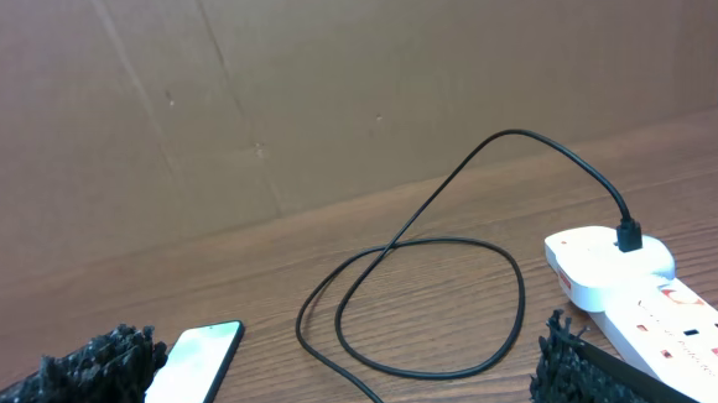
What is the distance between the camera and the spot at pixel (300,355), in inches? around 14.5 inches
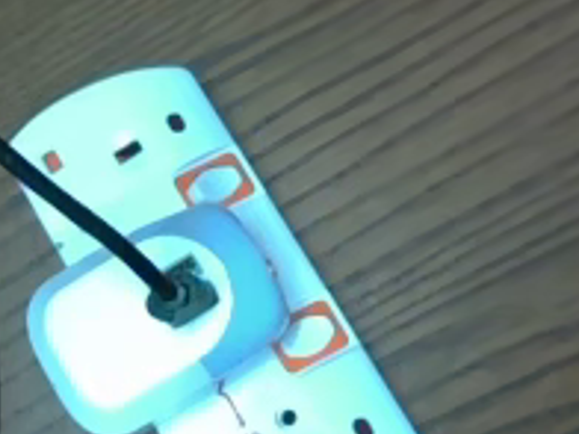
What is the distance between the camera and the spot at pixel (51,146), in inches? around 11.9 inches
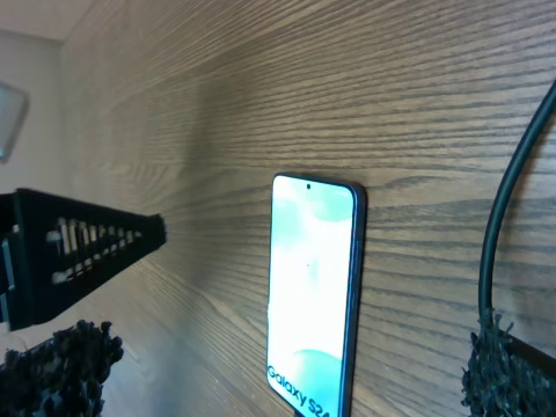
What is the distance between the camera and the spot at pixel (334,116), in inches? around 8.5 inches
